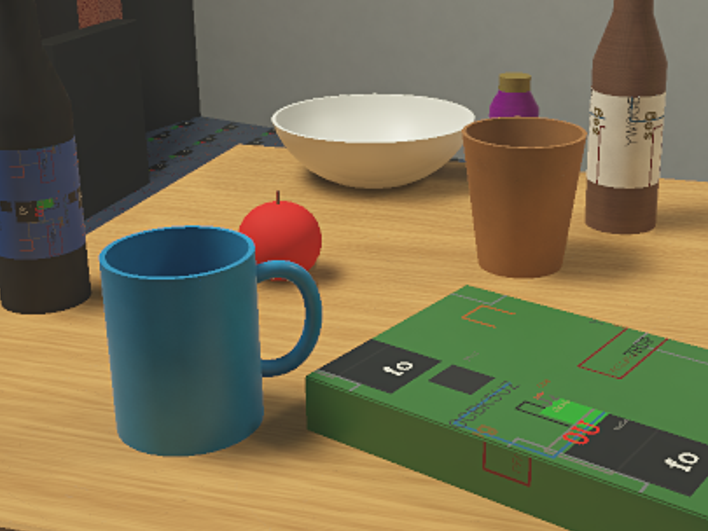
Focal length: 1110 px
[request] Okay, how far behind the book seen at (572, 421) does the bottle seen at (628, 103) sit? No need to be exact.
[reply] 30 centimetres.
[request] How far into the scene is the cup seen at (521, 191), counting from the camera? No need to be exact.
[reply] 78 centimetres.
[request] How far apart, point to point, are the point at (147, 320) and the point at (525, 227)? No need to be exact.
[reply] 32 centimetres.
